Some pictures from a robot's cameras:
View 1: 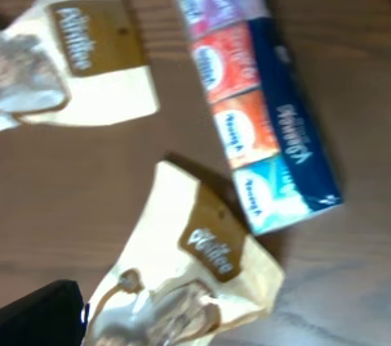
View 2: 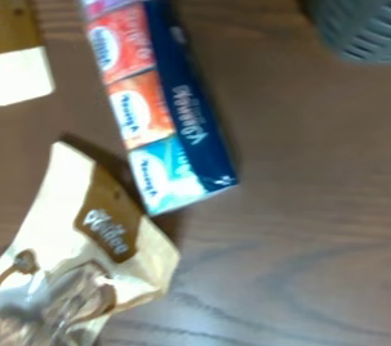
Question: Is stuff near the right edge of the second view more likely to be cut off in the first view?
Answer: Yes

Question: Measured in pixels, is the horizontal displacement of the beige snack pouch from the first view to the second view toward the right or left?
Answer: Left

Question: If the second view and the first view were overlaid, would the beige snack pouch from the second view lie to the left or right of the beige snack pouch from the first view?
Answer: Left

